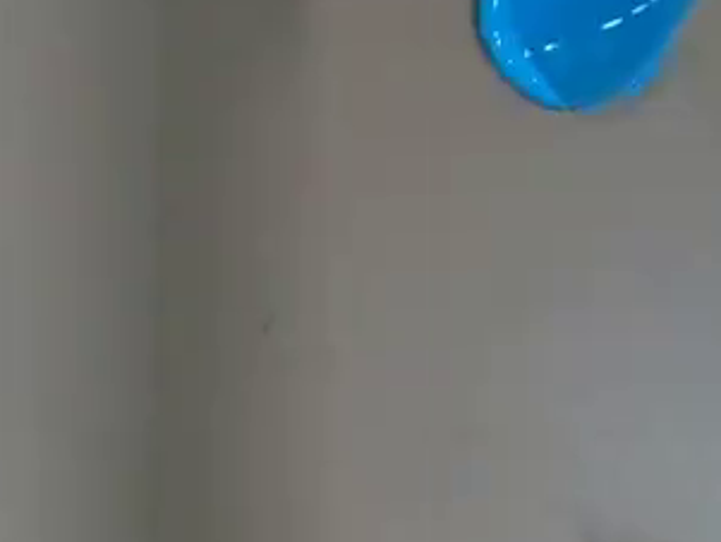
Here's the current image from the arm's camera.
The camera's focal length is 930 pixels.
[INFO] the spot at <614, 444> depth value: 66.4 centimetres
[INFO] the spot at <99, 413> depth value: 64.3 centimetres
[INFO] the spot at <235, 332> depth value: 65.0 centimetres
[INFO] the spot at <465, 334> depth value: 66.0 centimetres
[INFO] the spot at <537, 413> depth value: 66.2 centimetres
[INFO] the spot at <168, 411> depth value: 64.6 centimetres
